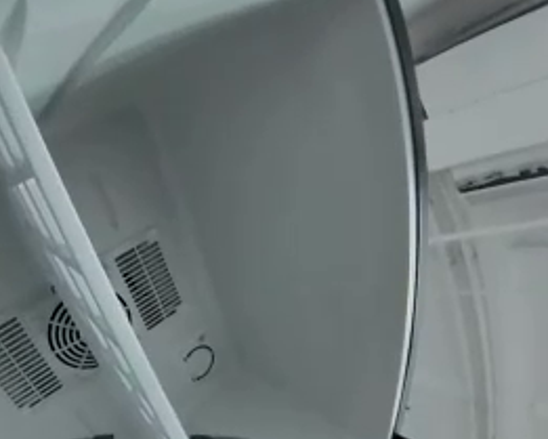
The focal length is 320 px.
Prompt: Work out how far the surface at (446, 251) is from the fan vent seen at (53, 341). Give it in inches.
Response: 106.5 in.

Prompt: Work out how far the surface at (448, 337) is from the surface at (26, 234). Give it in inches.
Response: 133.2 in.

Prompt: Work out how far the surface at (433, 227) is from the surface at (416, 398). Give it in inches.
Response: 82.4 in.

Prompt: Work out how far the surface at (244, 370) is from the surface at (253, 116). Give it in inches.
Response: 11.5 in.

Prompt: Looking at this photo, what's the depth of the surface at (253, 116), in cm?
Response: 21.3 cm.

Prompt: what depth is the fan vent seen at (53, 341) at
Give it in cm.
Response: 21.0 cm.

